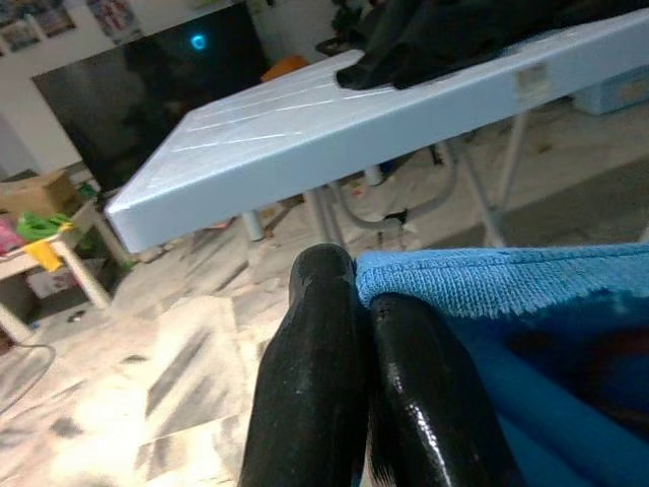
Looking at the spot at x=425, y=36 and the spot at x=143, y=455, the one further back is the spot at x=143, y=455.
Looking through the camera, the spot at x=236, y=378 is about 120.0 cm away.
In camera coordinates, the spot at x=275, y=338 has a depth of 7.1 cm.
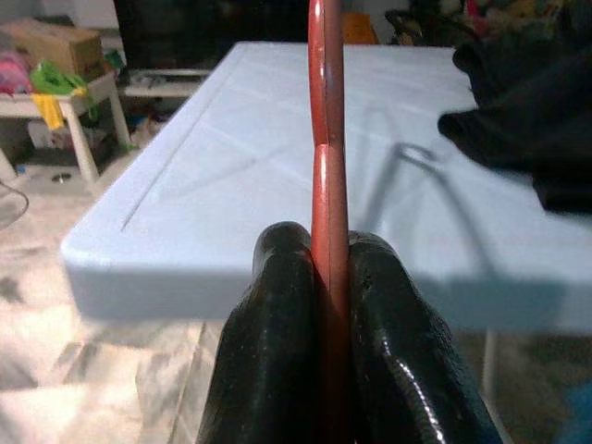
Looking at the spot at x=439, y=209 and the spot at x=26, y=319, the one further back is the spot at x=26, y=319.
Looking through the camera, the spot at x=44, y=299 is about 115.8 cm away.
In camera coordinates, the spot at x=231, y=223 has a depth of 22.7 cm.
